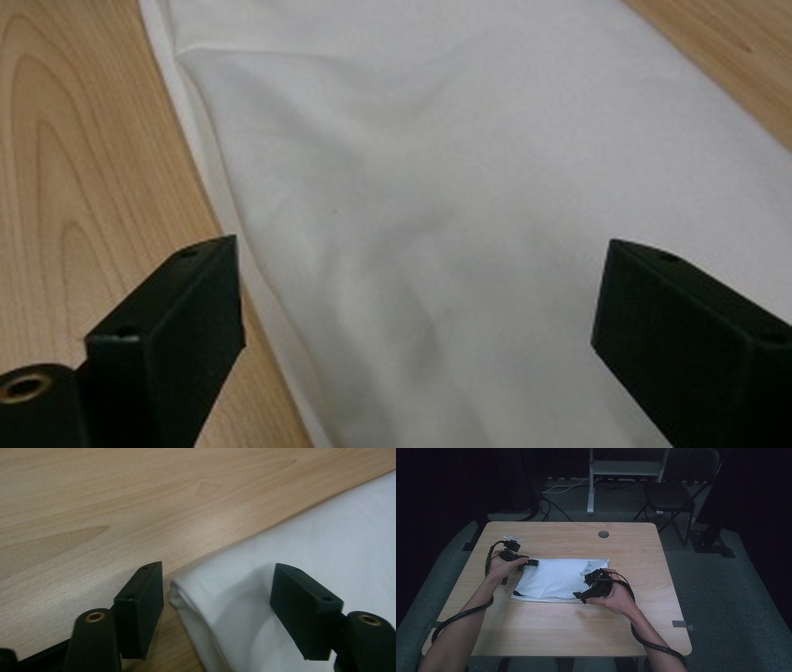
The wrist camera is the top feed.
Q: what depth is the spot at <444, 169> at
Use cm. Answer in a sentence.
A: In camera coordinates, the spot at <444, 169> has a depth of 18.4 centimetres.
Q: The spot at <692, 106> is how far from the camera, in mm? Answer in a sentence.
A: The spot at <692, 106> sits 208 millimetres from the camera.
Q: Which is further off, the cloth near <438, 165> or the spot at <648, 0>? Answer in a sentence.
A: Of the pair the cloth near <438, 165> and the spot at <648, 0>, the one farther out is the spot at <648, 0>.
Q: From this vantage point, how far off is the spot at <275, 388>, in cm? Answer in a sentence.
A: The spot at <275, 388> is at a depth of 14.3 centimetres.
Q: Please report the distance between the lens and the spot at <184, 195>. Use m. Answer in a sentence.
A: Along the camera's viewing axis, the spot at <184, 195> is 0.174 metres out.
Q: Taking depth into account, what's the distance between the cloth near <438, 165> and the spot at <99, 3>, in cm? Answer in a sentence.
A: distance from the cloth near <438, 165> to the spot at <99, 3> is roughly 17.2 centimetres
